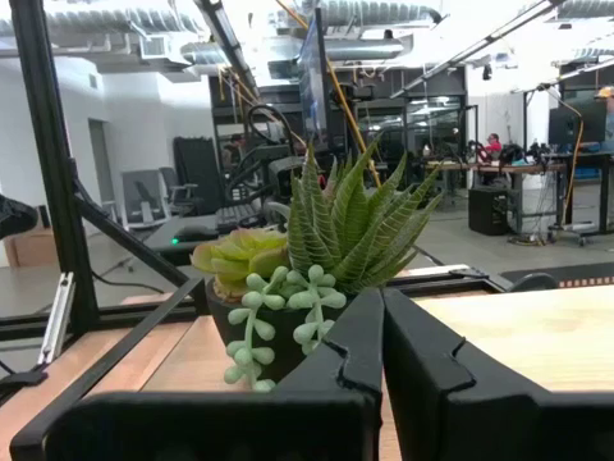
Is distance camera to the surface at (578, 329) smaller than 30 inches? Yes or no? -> yes
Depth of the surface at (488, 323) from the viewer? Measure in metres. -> Maybe 0.300 metres.
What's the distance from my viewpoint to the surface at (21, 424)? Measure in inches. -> Depth: 19.1 inches.
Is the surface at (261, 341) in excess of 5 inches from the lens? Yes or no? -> yes
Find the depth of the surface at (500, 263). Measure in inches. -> Close to 151.3 inches.
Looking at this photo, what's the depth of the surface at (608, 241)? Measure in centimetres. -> 425.4 centimetres, roughly.
